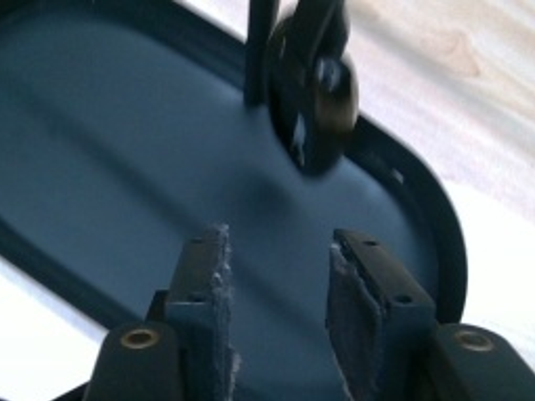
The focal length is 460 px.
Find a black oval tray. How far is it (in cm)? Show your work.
Pixel: (91, 145)
Edges: (100, 319), (242, 99)
Span in the image = √((242 − 100)² + (319 − 99)²) = 262 px
Real span ≈ 14.2 cm
Depth = focal length × real span / span in the image = 460 × 14.2 / 262 = 24.9 cm
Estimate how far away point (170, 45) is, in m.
0.25
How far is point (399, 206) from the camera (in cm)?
24.9
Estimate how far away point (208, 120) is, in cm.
25.1
